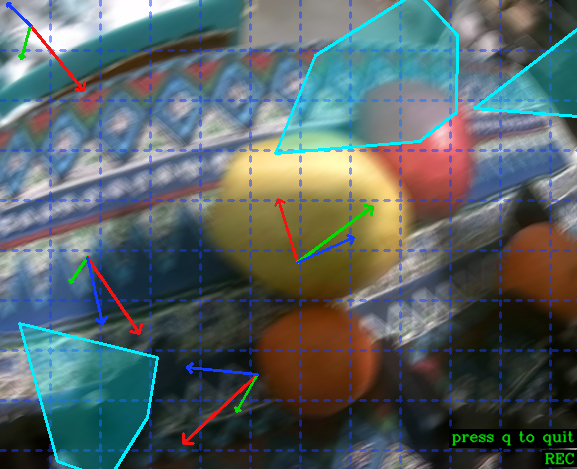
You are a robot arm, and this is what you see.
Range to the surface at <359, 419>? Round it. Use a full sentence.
The surface at <359, 419> appears at a camera distance of 12 centimetres.
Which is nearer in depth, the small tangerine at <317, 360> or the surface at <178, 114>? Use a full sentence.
In the depth comparison of the small tangerine at <317, 360> and the surface at <178, 114>, the closer one is the small tangerine at <317, 360>.
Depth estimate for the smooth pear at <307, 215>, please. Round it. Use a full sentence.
The range from the camera to the smooth pear at <307, 215> is 9 centimetres.
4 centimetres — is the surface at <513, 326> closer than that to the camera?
no
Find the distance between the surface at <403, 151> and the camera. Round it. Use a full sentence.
In this image, the depth of the surface at <403, 151> is roughly 12 centimetres.
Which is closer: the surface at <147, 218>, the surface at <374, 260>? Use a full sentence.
Of the two, the surface at <147, 218> and the surface at <374, 260>, the one nearest the camera is the surface at <374, 260>.
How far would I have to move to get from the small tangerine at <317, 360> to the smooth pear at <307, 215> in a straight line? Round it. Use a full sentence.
Going straight from the small tangerine at <317, 360> to the smooth pear at <307, 215> covers 5 centimetres.
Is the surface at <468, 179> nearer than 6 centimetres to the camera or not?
no
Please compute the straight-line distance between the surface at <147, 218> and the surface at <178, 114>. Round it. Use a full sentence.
A string stretched from the surface at <147, 218> to the surface at <178, 114> would measure 6 centimetres.
